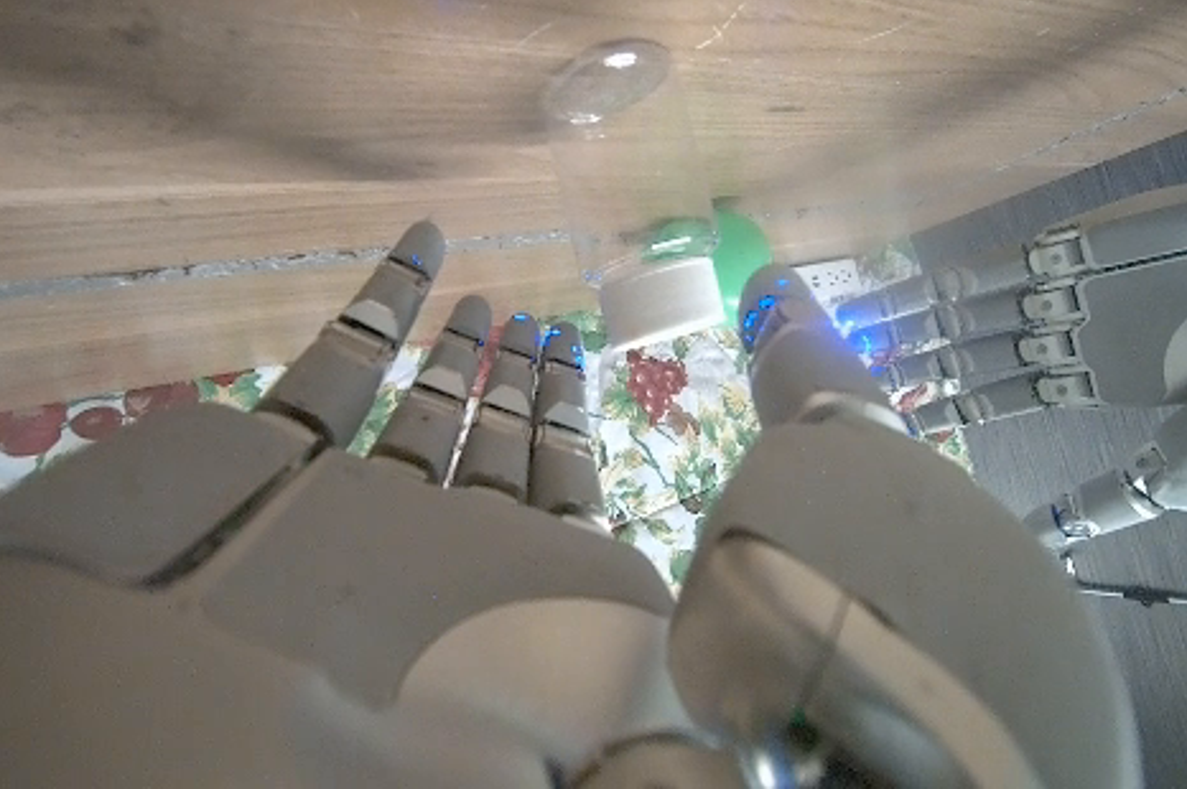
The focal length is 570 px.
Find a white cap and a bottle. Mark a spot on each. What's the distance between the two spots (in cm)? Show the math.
White cap: at (658, 296), depth ≈ 16.2 cm
Bottle: at (638, 199), depth ≈ 16.5 cm
Difference in the image plane ≈ 2.7 cm
Depth difference = 16.5 - 16.2 = 0.3 cm
Distance = sqrt(difference in the image plane^2 + depth difference^2) = sqrt(2.7^2 + 0.3^2) = 2.7 cm
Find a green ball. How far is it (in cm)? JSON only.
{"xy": [745, 245], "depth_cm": 33.5}
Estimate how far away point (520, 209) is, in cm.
27.3
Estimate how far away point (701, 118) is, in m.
0.227
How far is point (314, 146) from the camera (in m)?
0.172
